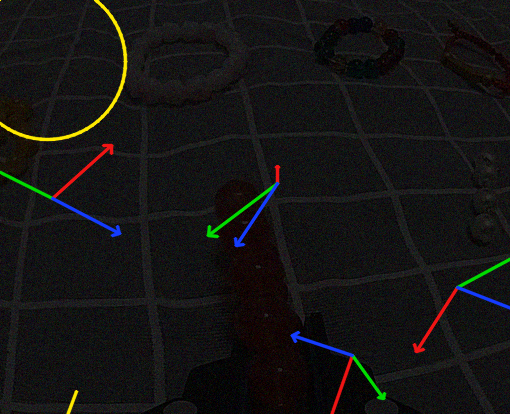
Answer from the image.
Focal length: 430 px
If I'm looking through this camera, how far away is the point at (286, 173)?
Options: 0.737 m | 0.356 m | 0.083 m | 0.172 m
0.172 m
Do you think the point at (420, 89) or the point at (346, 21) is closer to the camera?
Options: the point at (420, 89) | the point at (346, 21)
the point at (420, 89)
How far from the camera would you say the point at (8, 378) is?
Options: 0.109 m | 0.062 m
0.109 m
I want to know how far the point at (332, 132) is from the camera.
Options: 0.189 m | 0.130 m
0.189 m
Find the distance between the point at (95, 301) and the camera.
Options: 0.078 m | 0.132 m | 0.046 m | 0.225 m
0.132 m
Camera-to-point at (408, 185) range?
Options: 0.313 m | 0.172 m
0.172 m
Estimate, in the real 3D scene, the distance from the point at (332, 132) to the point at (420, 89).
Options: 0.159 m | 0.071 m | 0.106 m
0.071 m
